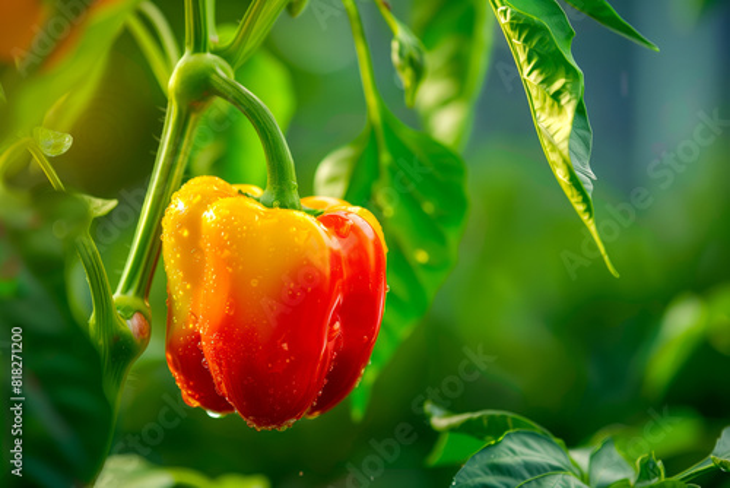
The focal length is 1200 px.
1. Point (418,203) is how far from the camera, in cm? Use a full sentence.
The distance from the camera to point (418,203) is 51.6 centimeters.
2. Please report the distance between the lens and point (330,374). Measure in cm. Use a full sentence.
The estimated depth of point (330,374) from the camera is 42.3 centimeters.
3. How much farther from the viewer is point (392,320) than the bell pepper at pixel (270,300), in cm? Use a full sentence.
In this image, point (392,320) is behind the bell pepper at pixel (270,300) by roughly 11.8 centimeters.
4. Depth order question: does point (50,272) come after the green leaf at pixel (405,221) going away from the camera?
no
5. Give the 3D distance separating the green leaf at pixel (405,221) and the bell pepper at pixel (270,300). Measure in cm. Use a full sentence.
The distance from the green leaf at pixel (405,221) to the bell pepper at pixel (270,300) is 14.2 centimeters.
